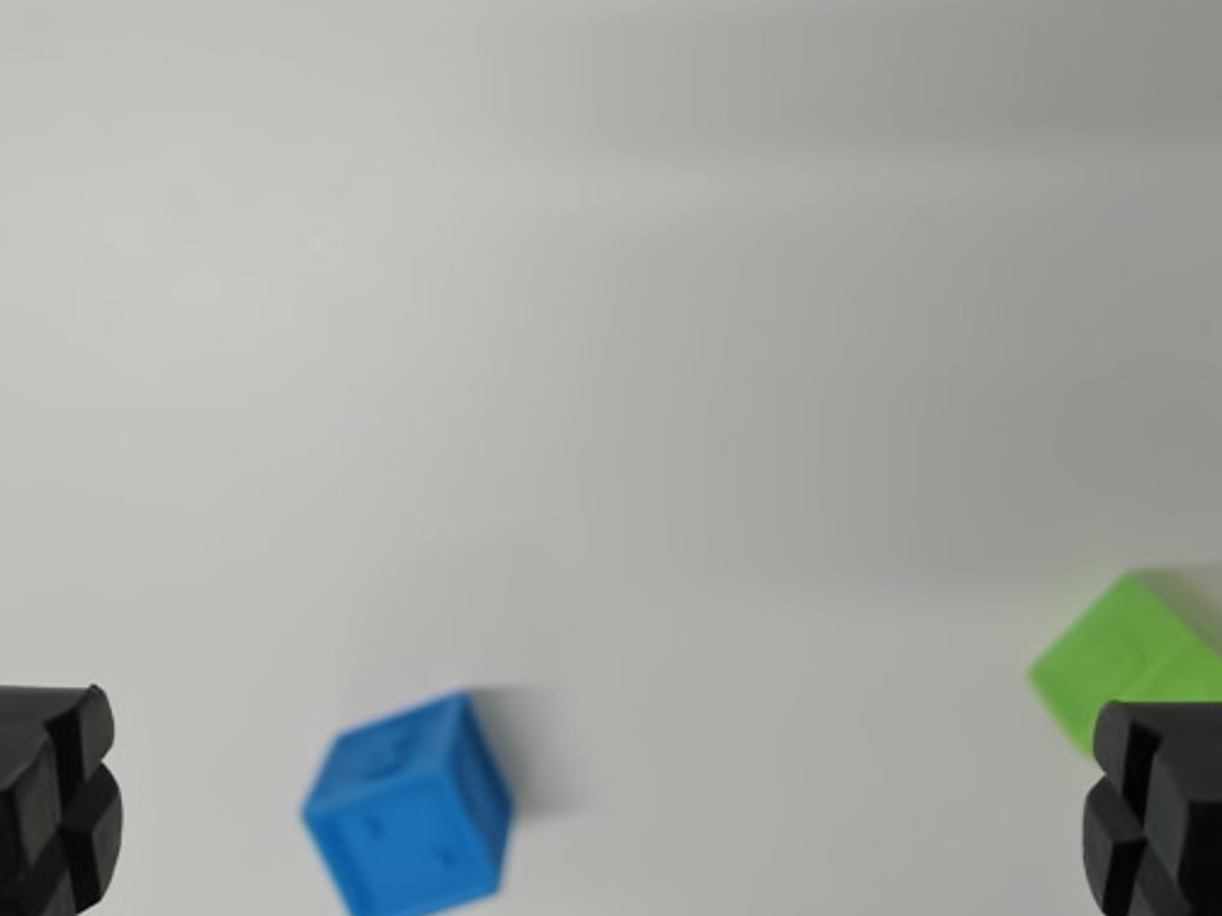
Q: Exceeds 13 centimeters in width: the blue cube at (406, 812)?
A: No
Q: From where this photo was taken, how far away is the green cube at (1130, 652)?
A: 40.8 centimeters
